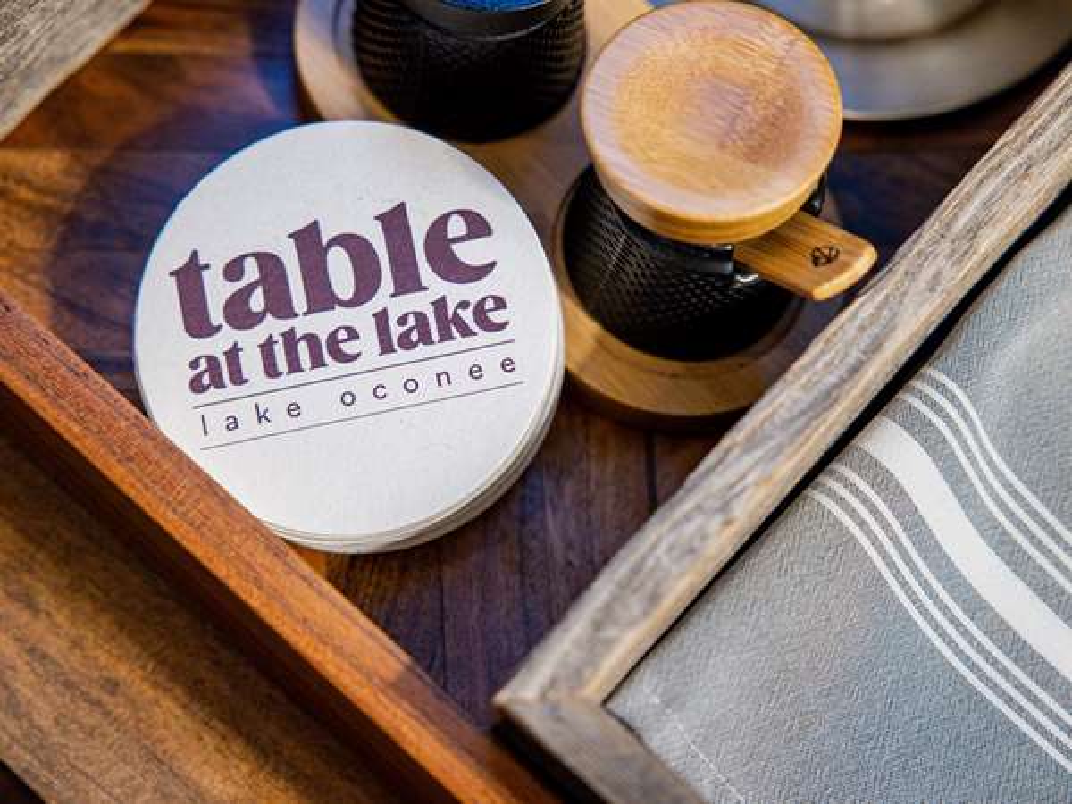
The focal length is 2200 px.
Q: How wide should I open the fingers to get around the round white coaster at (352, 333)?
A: I'd estimate 10.1 centimeters.
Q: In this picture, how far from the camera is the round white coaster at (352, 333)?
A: Approximately 51.6 centimeters.
